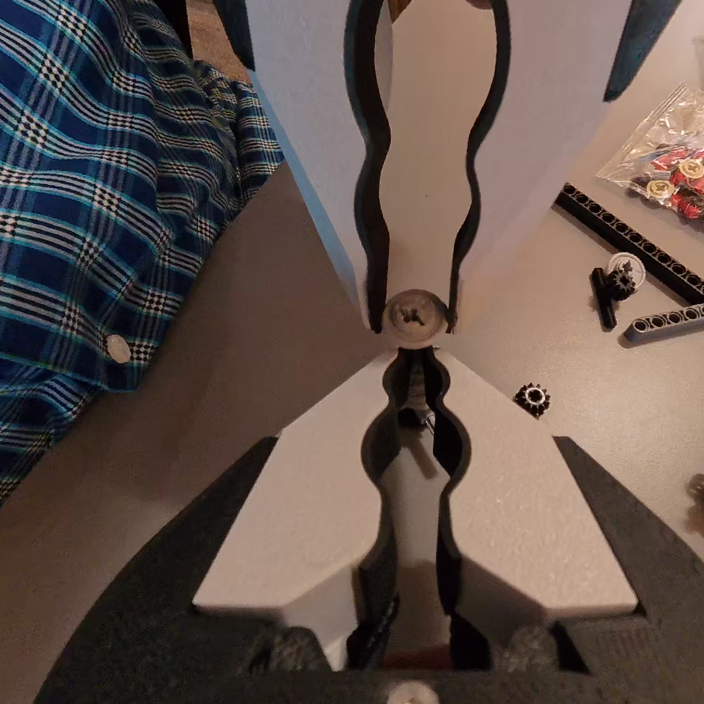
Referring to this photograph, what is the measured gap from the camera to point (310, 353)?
19.5 cm

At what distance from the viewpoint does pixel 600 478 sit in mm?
77

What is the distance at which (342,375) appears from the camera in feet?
0.617

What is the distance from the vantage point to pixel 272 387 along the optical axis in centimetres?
18.9

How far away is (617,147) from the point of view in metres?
0.243

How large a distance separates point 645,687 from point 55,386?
7.08 inches

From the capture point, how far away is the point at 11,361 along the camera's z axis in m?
0.136

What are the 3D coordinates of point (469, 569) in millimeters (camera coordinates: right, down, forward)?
(18, 33, 64)

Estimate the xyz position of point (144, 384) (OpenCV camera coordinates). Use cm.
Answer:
(-8.0, 1.4, 19.4)

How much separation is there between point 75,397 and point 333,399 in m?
0.116

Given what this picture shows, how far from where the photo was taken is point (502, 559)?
0.212 feet

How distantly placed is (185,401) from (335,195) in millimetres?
117

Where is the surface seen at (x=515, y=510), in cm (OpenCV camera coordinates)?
(2.8, 2.7, 7.2)

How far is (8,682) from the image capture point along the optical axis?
145 millimetres

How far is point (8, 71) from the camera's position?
0.501ft

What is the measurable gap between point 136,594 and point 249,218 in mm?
197

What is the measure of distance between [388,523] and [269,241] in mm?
179
